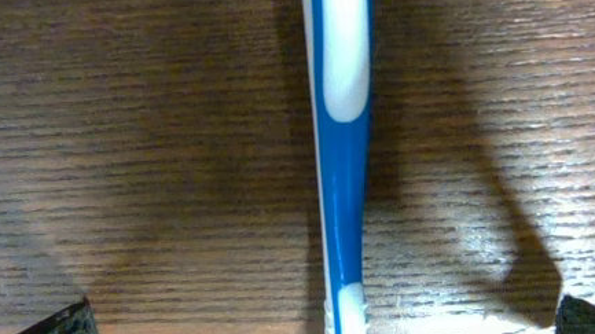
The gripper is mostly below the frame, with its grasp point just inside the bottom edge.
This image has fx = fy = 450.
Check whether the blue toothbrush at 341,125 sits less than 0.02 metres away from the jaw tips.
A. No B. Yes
A.
